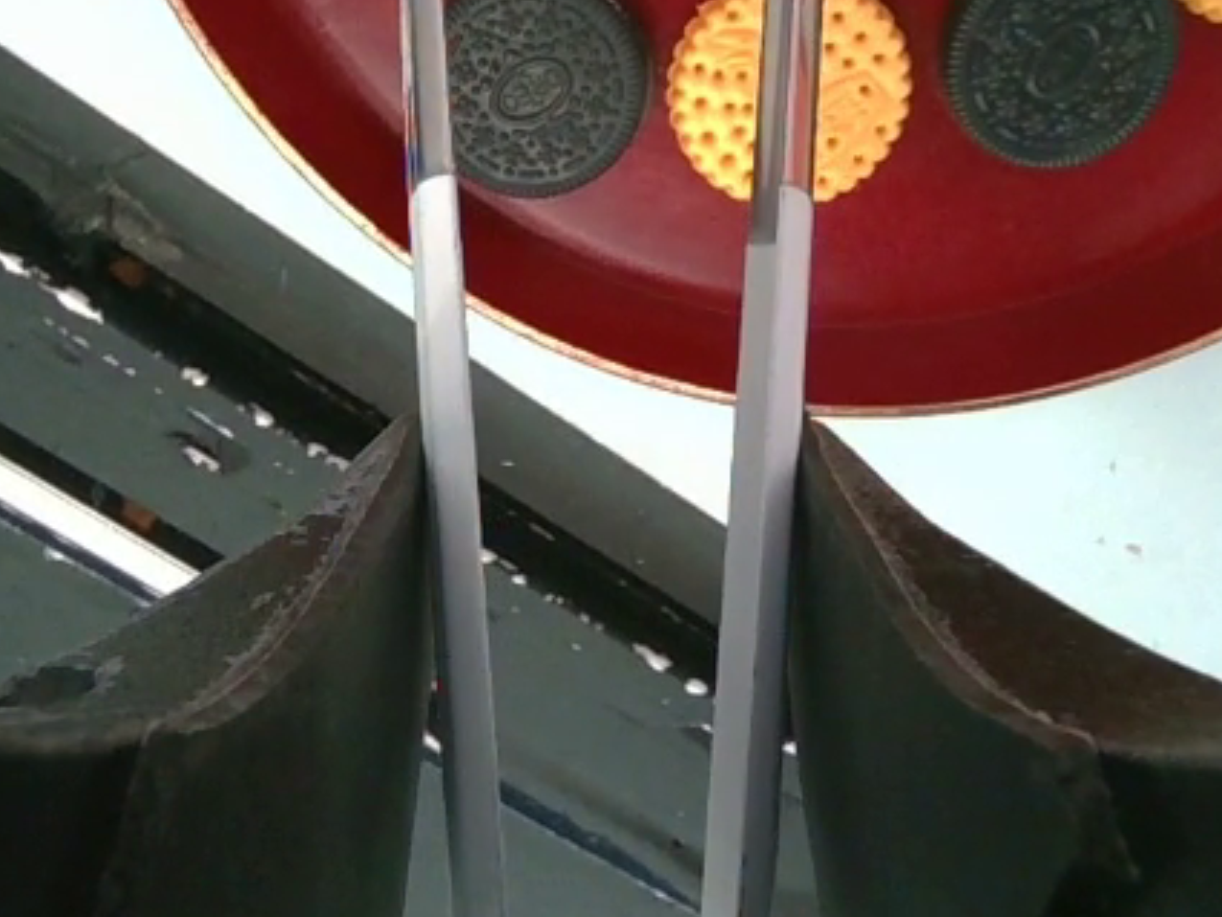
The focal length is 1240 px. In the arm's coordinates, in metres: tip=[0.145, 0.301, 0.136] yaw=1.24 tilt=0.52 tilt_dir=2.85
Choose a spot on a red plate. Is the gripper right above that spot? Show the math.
Red plate: pixel (1016, 283)
Spot straight below the gripper: (626, 178)
Error right in the picture ~ 0.087 m
Error up in the picture ~ -0.024 m
Picture right, in the arm's axes = (cos(yaw), sin(yaw)) = (cos(1.24), sin(1.24)) = (0.325, 0.946)
Picture up, in the arm's axes = (-sin(yaw), cos(yaw)) = (-0.946, 0.325)
Move = error right * picture right + error up * picture up = 0.087 * (0.325, 0.946) + (-0.024) * (-0.946, 0.325) = (0.051, 0.075) m
Goal = tip + move = (0.145, 0.301) + (0.051, 0.075) = (0.196, 0.376) m
Length of the move = sqrt(0.051**2 + 0.075**2) = 0.091 m
Lined up (within 0.02 m)? 0.091 >= 0.02, so no
